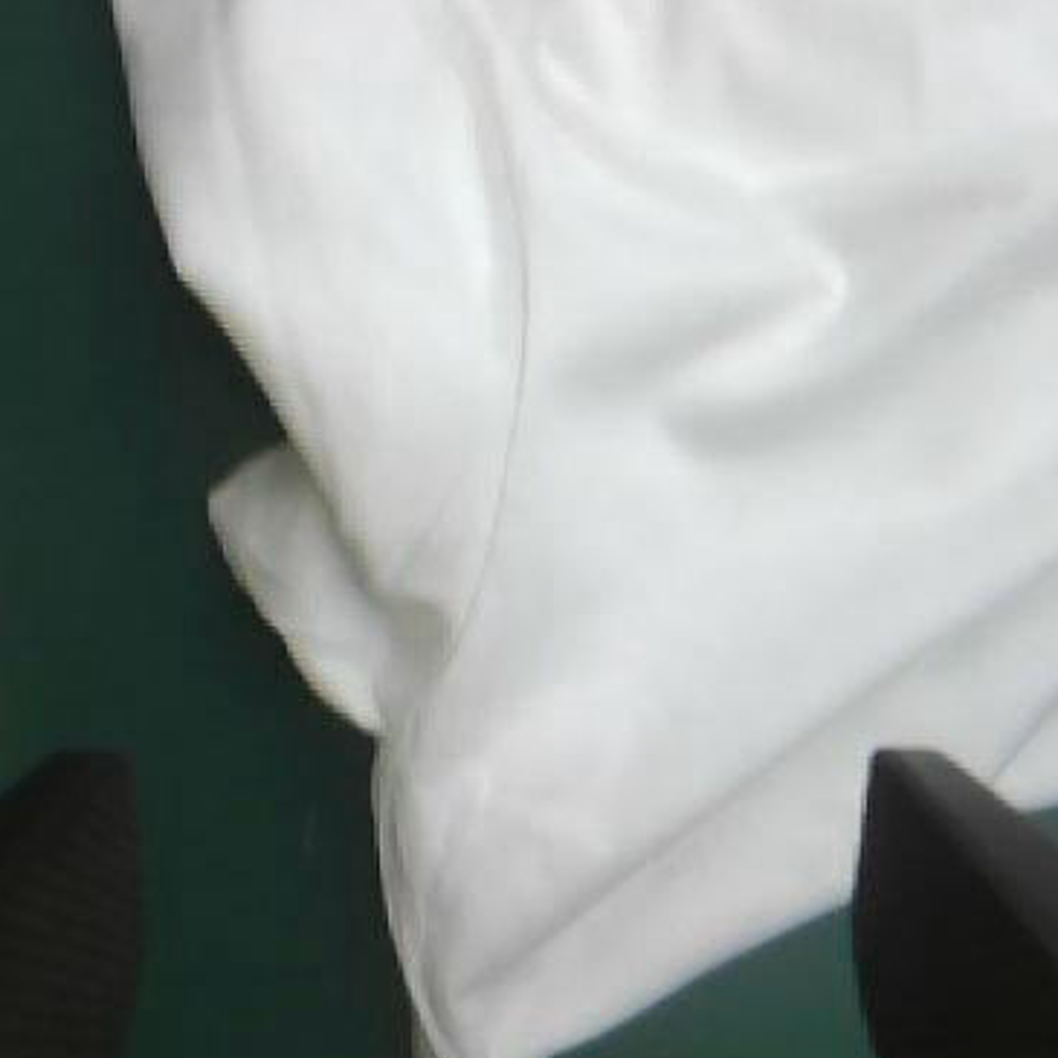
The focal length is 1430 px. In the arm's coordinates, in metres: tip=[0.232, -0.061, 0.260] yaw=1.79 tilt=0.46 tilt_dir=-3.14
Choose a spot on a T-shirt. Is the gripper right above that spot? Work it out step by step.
T-shirt: at (827, 305)
Going straight down, the gripper lands at: (414, 698)
Offset right in the image ~ 0.092 m
Offset up in the image ~ 0.082 m
Image right, in the arm's axes = (cos(yaw), sin(yaw)) = (cos(1.79), sin(1.79)) = (-0.217, 0.976)
Image up, in the arm's axes = (-sin(yaw), cos(yaw)) = (-0.976, -0.217)
Move = offset right * image right + offset up * image up = 0.092 * (-0.217, 0.976) + 0.082 * (-0.976, -0.217) = (-0.100, 0.072) m
New position = tip + move = (0.232, -0.061) + (-0.100, 0.072) = (0.132, 0.011) m
Length of the move = sqrt((-0.100)**2 + 0.072**2) = 0.123 m
Lined up (within 0.02 m)? 0.123 >= 0.02, so no
